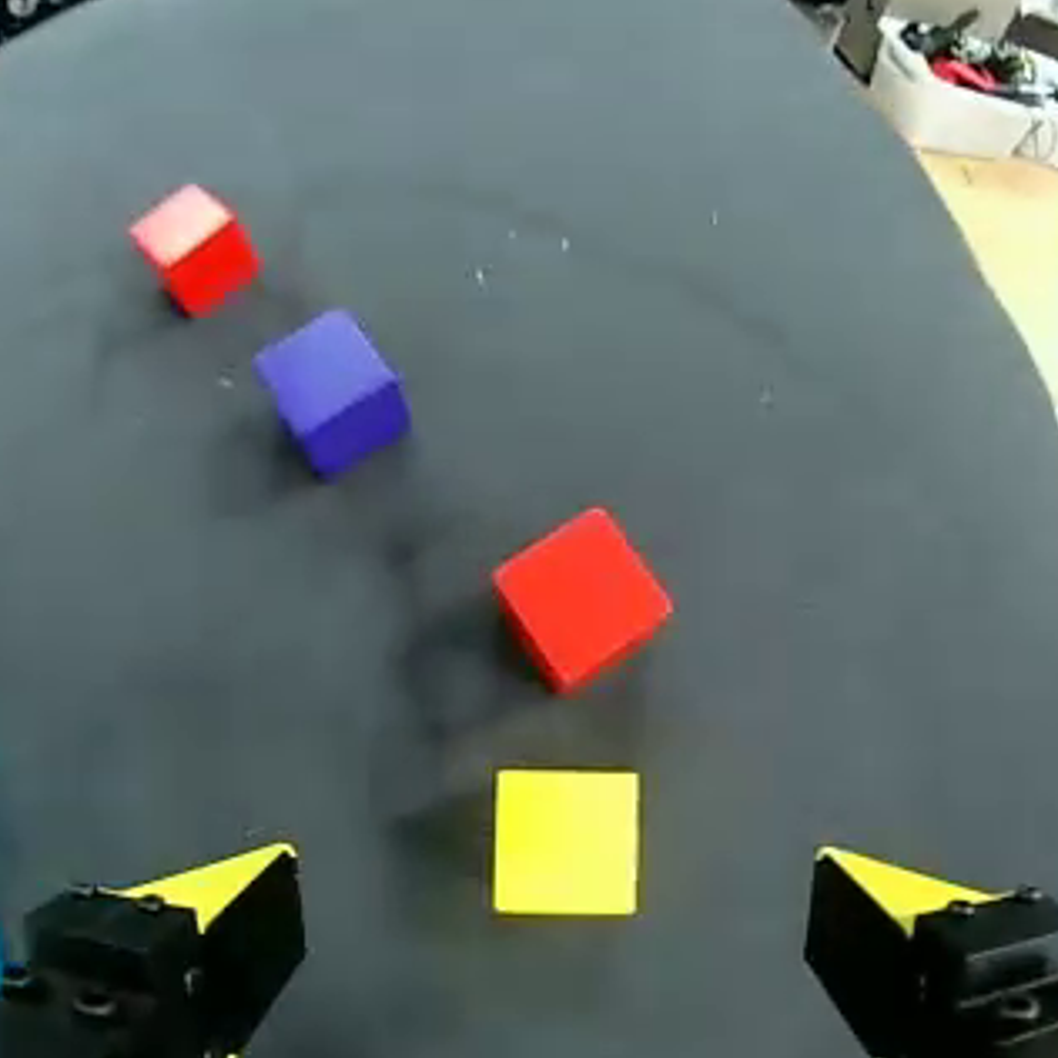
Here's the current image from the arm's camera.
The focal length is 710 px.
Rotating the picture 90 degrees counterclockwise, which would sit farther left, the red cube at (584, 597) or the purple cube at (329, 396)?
The purple cube
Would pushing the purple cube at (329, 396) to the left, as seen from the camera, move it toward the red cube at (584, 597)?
No
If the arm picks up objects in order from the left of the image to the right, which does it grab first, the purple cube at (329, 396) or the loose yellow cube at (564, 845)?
The purple cube
